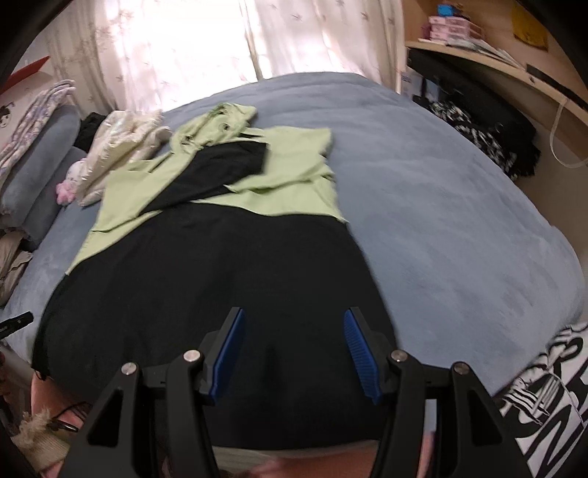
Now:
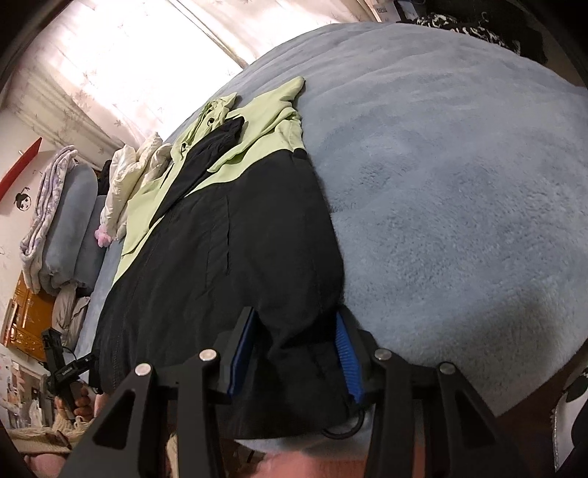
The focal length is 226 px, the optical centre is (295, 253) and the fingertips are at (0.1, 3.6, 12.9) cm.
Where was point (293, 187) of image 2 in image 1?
[345, 259]
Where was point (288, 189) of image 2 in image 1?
[341, 260]
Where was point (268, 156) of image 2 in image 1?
[317, 216]
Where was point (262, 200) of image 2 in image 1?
[314, 259]
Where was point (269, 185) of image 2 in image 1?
[319, 247]
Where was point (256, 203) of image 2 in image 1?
[307, 258]
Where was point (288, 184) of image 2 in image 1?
[340, 254]
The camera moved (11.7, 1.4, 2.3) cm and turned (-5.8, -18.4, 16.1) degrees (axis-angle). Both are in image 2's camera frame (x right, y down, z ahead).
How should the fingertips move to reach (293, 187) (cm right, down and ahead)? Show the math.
Match in image 1: (345, 259)
Lens distortion: small
Corrected for the turn = (345, 259) rotated by (5.8, 18.4, -16.1) degrees = (426, 208)
Parallax in x = 426 - 293 = 133 px
Pixels from centre = 426 - 295 = 131 px
Depth = (focal length * move right - pixels from centre * move ahead) / parallax = (226 * 11.7 - 131 * 2.3) / 133 = (2644.2 - 301.3) / 133 = 2342.9 / 133 = 17.6 cm
Right of the camera ~ -0.2 cm
Down from the camera ~ -5.3 cm
Offset = (right, down, depth) - fingertips = (-0.2, -5.3, 17.6) - (0.1, 3.6, 12.9) = (-0.3, -8.9, 4.7) cm
Would closing now pinch that exact spot? no
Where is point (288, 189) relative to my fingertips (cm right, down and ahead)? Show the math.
Match in image 1: (341, 260)
Lens distortion: small
Corrected for the turn = (341, 260) rotated by (5.8, 18.4, -16.1) degrees = (421, 211)
Parallax in x = 421 - 288 = 133 px
Pixels from centre = 421 - 295 = 126 px
Depth = (focal length * move right - pixels from centre * move ahead) / parallax = (226 * 11.7 - 126 * 2.3) / 133 = (2644.2 - 289.8) / 133 = 2354.4 / 133 = 17.7 cm
Right of the camera ~ -0.6 cm
Down from the camera ~ -5.2 cm
Offset = (right, down, depth) - fingertips = (-0.6, -5.2, 17.7) - (0.1, 3.6, 12.9) = (-0.7, -8.8, 4.8) cm
Would closing now pinch that exact spot? no
